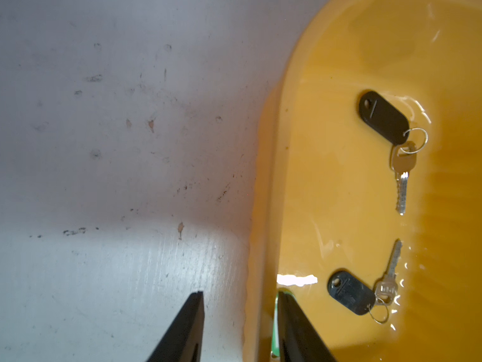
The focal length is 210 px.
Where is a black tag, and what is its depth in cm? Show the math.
Location: (380, 115)
Opposite edges: (374, 129), (393, 106)
Size in pixels = √((393 − 374)² + (129 − 106)²) = 30 px
Real size ≈ 1.9 cm
Distance from the camera = focal length × real size / size in pixels = 210 × 1.9 / 30 = 13.3 cm
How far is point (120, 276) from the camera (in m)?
0.132
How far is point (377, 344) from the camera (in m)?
0.177
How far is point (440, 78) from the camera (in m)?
0.135
